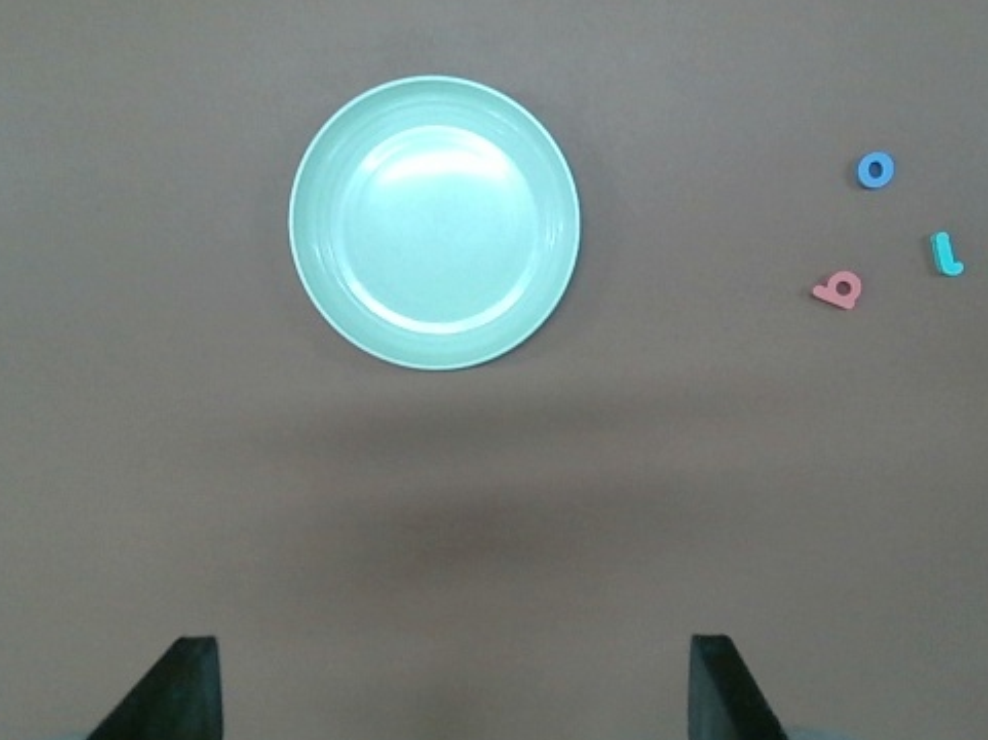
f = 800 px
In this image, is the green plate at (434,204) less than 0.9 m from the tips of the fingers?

yes

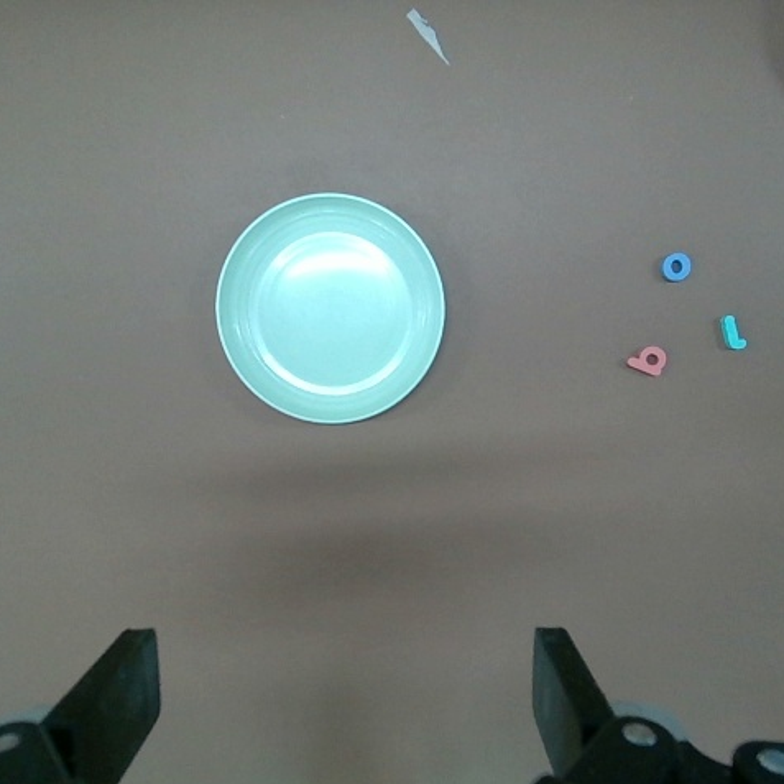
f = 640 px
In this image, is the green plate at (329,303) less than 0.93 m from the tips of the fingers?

yes

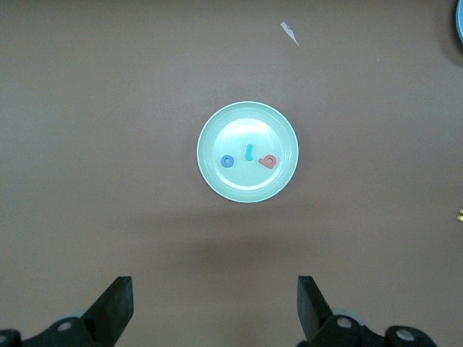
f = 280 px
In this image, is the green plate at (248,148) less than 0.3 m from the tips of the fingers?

no

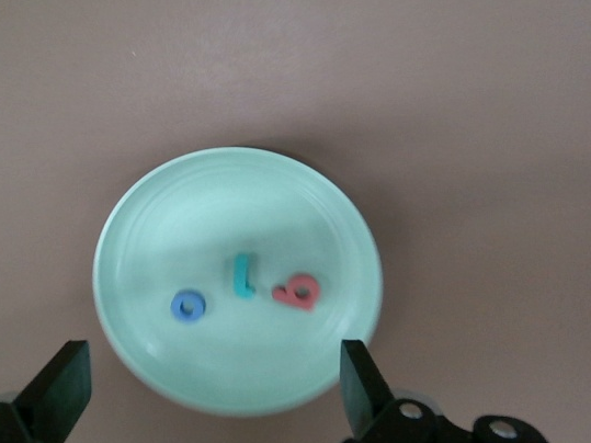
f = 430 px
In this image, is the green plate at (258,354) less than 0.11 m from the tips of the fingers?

no

